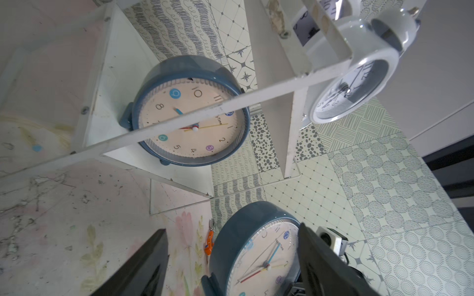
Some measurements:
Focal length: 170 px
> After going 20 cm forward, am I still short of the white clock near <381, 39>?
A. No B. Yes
A
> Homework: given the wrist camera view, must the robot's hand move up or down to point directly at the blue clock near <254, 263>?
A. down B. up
A
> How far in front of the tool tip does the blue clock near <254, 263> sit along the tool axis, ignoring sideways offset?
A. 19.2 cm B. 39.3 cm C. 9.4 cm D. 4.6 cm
D
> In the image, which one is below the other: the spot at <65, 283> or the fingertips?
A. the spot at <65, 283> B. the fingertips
A
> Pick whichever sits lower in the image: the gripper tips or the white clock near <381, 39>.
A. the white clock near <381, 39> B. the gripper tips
B
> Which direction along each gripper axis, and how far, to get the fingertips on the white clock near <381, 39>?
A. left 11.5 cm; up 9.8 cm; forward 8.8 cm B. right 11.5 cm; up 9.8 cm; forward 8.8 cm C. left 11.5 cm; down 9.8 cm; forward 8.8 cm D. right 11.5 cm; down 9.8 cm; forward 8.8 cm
B
